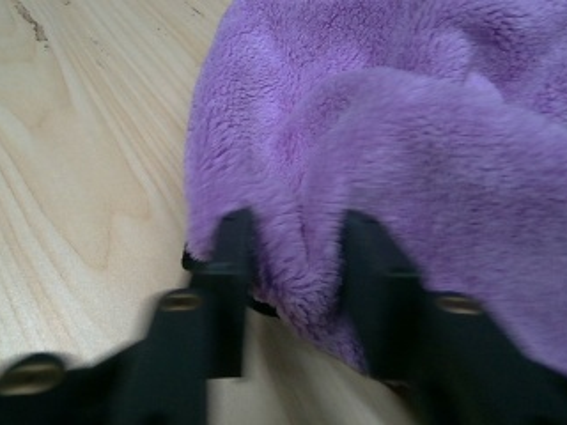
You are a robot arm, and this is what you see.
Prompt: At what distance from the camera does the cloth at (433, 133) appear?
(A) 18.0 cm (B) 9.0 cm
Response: B

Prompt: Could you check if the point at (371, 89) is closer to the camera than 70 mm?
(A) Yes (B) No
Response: B

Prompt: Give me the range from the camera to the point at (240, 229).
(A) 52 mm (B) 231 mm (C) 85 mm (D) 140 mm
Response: C

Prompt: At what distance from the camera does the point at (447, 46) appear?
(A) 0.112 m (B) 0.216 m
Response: A

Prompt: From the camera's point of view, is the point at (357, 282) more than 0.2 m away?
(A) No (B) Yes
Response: A

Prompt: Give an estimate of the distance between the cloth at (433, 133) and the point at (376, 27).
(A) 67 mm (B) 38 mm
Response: A

